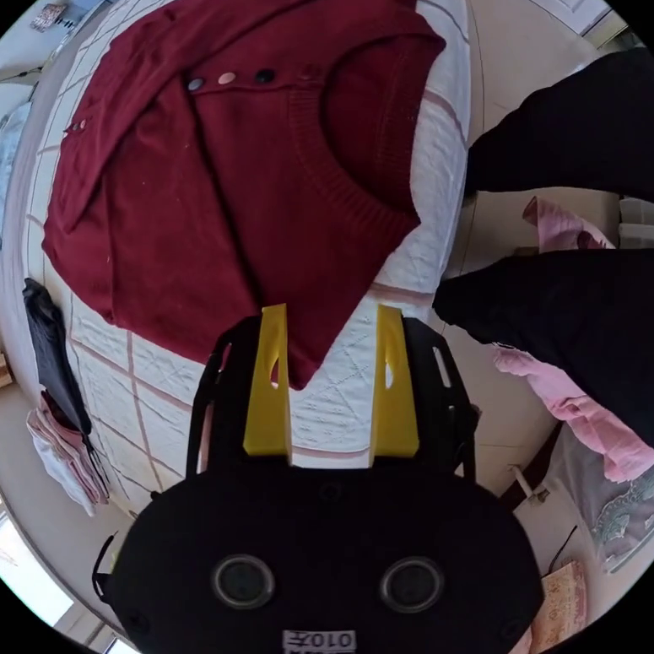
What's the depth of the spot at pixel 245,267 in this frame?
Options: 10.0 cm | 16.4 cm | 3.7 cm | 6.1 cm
16.4 cm
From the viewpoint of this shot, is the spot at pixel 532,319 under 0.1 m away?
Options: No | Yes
No
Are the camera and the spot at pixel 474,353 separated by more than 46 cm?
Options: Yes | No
Yes
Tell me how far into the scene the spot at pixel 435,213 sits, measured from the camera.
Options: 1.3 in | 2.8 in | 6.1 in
6.1 in
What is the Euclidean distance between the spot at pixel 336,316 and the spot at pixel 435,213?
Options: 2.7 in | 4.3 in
4.3 in
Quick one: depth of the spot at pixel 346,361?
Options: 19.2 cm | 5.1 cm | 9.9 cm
19.2 cm
